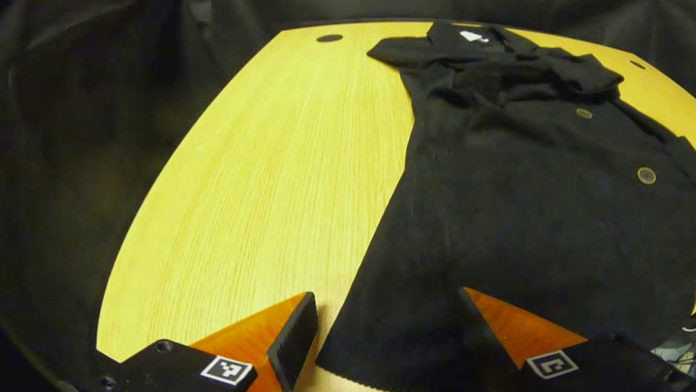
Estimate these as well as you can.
(1) What's the additional depth of the spot at column 390, row 94 compared with the spot at column 352, row 231, in millimeters?
Solution: Approx. 114 mm
(2) What is the depth value of the garment seen at column 525, row 207, in millimeters?
Solution: Approx. 177 mm
(3) What's the camera's distance to the worktop seen at column 255, row 189, in millimeters?
Solution: Approx. 233 mm
(4) Need depth of the spot at column 278, row 155 from the camera. Give it in millimeters.
Solution: Approx. 259 mm
(5) How far from the camera would you say the spot at column 188, row 165 is, in millimeters?
Solution: Approx. 264 mm
(6) Tell me the distance between the spot at column 278, row 155 and the worktop seen at column 255, row 189. Give it in millimeters.
Solution: Approx. 46 mm
